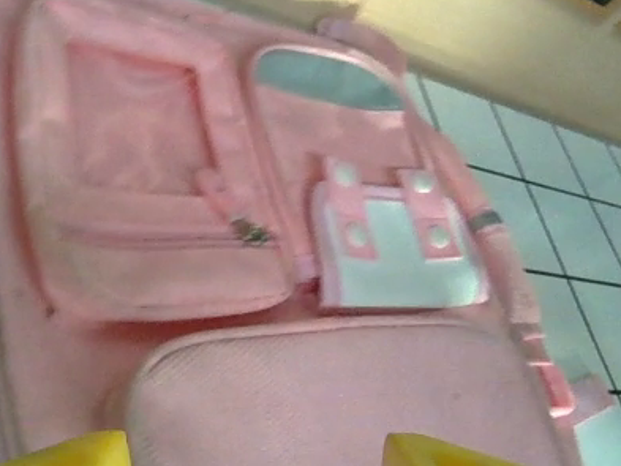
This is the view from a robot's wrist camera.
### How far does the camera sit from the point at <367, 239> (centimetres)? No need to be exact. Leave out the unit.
32

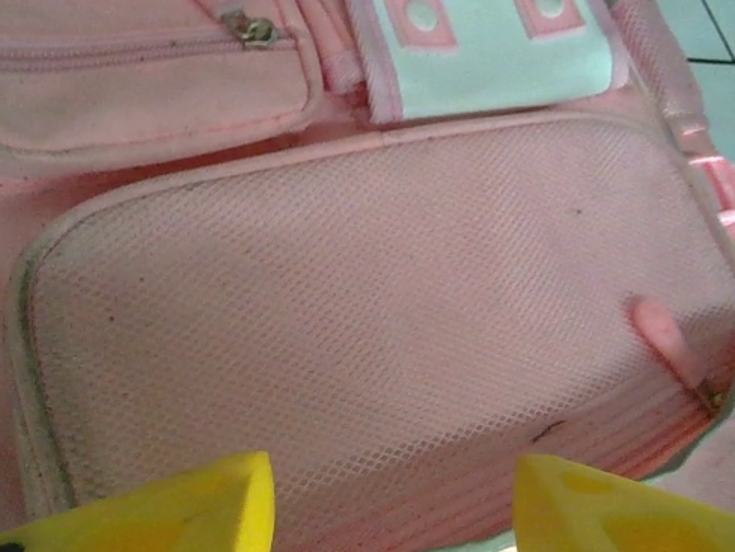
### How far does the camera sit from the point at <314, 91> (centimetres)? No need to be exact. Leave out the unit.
17

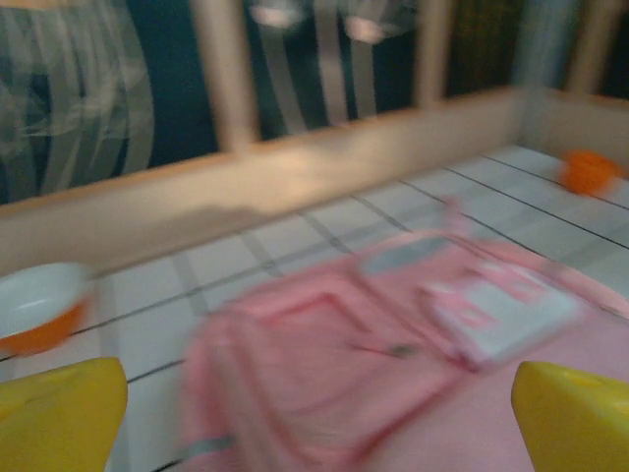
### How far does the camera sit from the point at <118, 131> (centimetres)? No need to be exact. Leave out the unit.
49

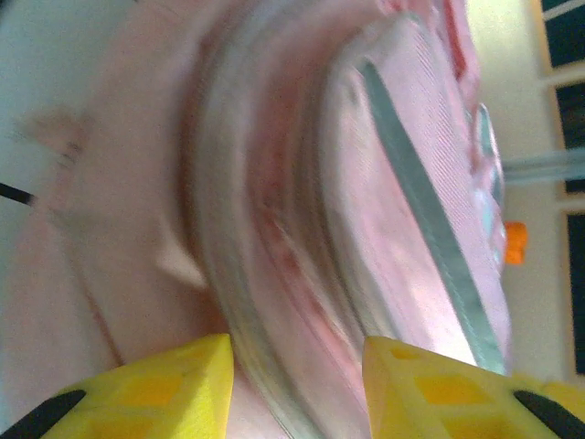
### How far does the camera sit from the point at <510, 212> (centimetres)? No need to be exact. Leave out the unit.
79

